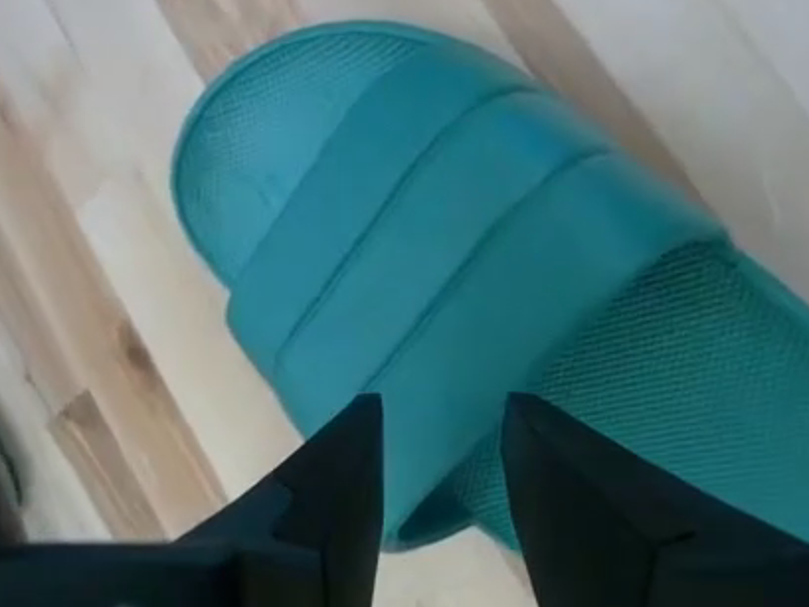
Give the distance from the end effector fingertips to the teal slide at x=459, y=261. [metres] The gap is 0.034 m.
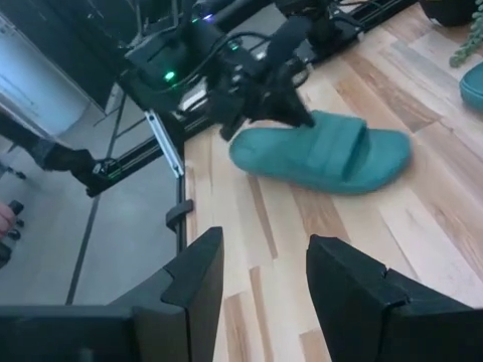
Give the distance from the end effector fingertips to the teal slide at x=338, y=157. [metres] The gap is 0.318 m.
